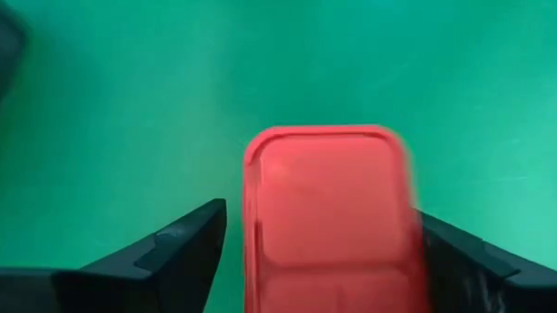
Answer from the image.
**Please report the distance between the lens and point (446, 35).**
188 millimetres.

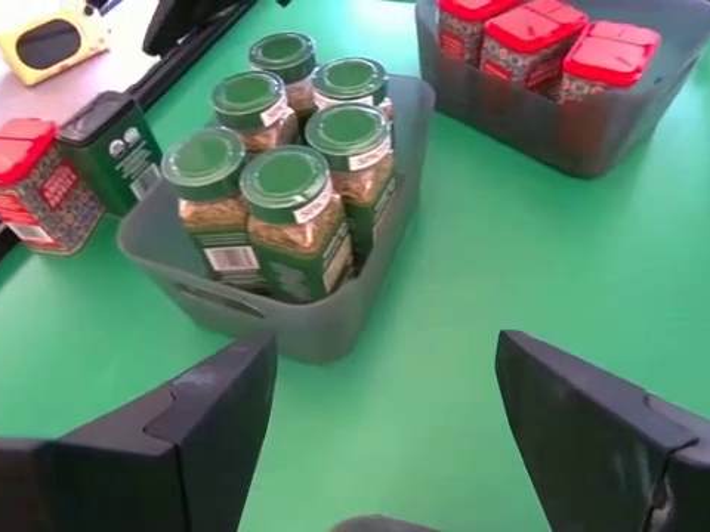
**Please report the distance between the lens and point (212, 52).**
535 millimetres.

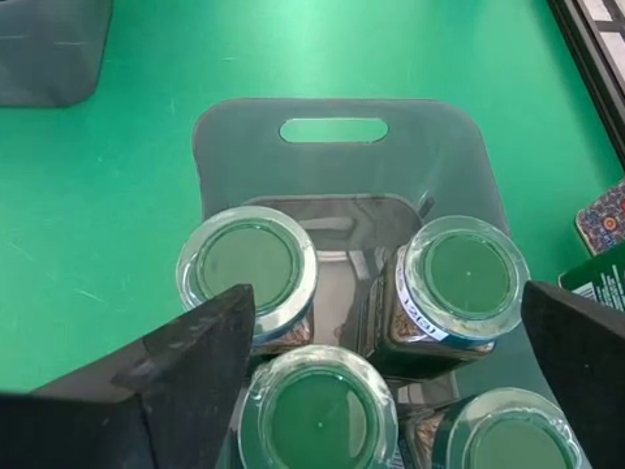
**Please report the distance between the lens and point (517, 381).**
234 millimetres.

